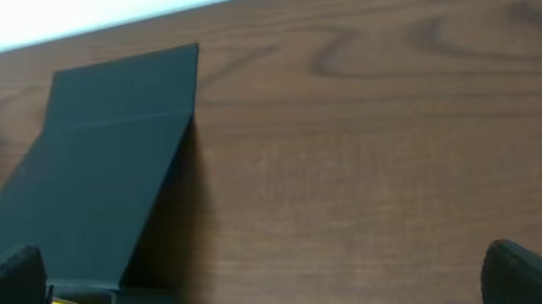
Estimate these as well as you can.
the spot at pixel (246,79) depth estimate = 43.2 cm.
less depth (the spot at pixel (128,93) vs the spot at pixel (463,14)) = The spot at pixel (463,14).
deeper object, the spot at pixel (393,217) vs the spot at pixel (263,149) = The spot at pixel (263,149).
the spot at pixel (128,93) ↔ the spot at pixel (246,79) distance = 13.9 cm.
